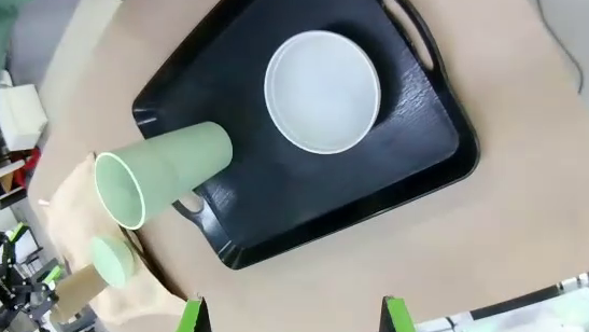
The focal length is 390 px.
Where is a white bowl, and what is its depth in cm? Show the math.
Pixel: (322, 91)
Edge pixels: (322, 30), (322, 153)
Size in the image = 153 − 30 = 123 px
Real size ≈ 11.5 cm
Depth = focal length × real size ÷ size in the image = 390 × 11.5 ÷ 123 = 36.5 cm
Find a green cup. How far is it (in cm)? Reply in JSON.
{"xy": [159, 181], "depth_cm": 38.0}
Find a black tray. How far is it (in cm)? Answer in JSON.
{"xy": [424, 161], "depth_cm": 37.2}
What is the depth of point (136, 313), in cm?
83.0
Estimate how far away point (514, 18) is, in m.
0.276
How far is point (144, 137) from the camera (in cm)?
54.2
